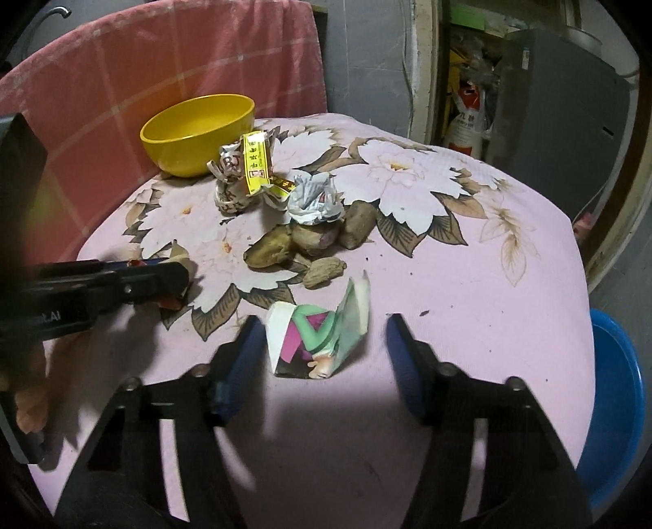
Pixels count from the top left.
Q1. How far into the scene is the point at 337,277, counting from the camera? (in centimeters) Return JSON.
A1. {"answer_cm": 14.4}

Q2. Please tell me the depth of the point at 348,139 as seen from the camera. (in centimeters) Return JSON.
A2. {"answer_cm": 21.8}

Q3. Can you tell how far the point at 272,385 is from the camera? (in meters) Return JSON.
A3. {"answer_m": 0.101}

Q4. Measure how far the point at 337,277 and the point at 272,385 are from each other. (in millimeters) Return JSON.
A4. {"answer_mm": 71}

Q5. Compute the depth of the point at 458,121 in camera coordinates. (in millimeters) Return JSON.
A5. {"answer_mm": 1106}

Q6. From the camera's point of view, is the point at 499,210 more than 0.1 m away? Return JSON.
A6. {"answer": true}

